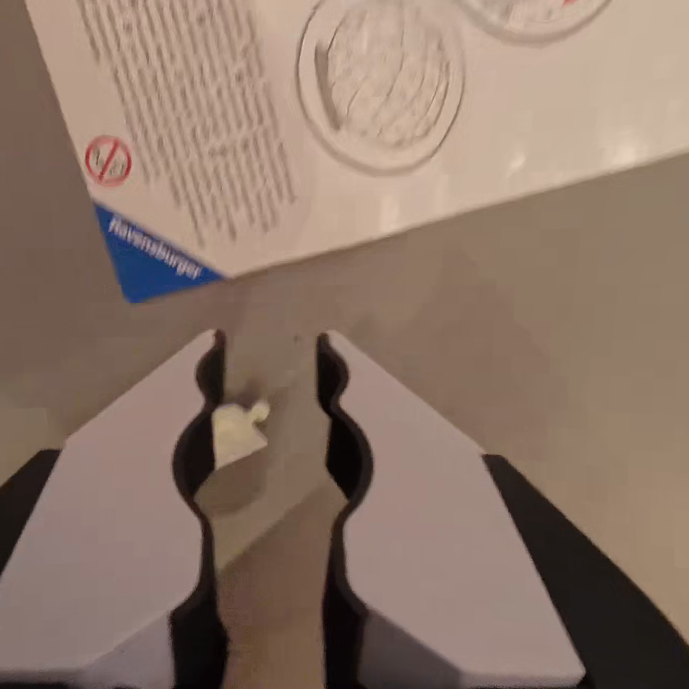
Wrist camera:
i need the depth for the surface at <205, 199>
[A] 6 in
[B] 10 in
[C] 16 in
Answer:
A
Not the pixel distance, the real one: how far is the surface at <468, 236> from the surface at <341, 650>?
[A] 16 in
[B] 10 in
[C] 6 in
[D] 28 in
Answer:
C
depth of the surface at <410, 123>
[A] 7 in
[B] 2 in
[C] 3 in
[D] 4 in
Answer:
A
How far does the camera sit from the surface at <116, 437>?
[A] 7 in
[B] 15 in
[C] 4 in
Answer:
C
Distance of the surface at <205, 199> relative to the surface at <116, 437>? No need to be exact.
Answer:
4 in
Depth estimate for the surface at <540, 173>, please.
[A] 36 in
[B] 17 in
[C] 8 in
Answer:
C
